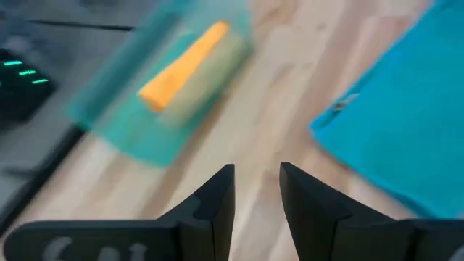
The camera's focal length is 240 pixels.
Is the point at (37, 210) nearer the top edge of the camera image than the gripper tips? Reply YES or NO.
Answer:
NO
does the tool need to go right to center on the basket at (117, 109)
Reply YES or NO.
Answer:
NO
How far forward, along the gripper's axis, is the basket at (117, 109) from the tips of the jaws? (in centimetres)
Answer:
29.3
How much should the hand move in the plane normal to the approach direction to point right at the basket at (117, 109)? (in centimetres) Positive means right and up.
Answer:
(-21.2, -4.3)
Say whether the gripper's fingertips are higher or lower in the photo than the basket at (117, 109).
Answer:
lower
